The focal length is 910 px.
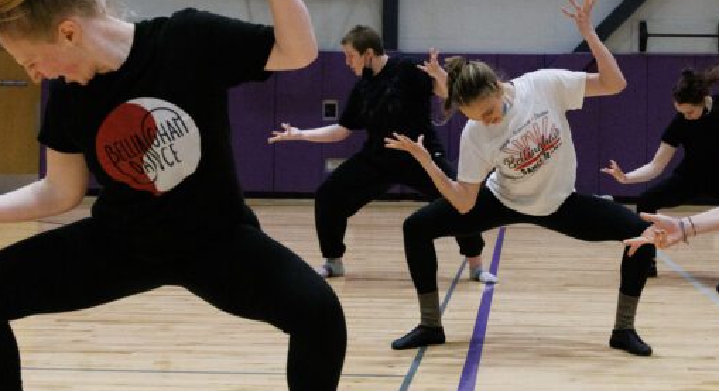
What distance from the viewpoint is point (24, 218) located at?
2.54 metres

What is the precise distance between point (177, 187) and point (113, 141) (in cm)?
18

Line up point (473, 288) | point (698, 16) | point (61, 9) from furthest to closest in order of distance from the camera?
point (698, 16) > point (473, 288) > point (61, 9)

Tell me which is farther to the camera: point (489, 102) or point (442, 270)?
point (442, 270)

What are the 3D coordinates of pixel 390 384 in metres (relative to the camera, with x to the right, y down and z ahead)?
(0.12, 0.72, 3.46)

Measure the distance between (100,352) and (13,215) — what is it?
68.3 inches

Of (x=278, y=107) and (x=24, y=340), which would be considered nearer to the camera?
(x=24, y=340)

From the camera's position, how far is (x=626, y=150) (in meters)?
13.1

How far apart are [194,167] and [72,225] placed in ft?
1.49

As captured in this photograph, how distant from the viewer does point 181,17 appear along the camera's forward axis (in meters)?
2.40

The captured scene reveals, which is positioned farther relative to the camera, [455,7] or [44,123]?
[455,7]

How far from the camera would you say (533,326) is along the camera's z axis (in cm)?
460

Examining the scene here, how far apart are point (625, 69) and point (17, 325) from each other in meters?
10.2

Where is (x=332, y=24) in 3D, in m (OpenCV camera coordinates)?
(-0.38, -2.58, 13.92)

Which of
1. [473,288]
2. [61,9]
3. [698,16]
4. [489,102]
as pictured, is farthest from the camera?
[698,16]

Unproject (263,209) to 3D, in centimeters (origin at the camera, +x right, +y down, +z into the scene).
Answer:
(-126, 19, 1259)

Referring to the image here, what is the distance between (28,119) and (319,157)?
4703 millimetres

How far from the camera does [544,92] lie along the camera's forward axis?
402 cm

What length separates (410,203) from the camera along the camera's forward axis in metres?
13.8

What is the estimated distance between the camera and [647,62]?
12.9 meters

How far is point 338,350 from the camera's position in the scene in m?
2.33

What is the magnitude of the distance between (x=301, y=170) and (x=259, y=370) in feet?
33.3

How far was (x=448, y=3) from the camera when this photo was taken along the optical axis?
13645 millimetres
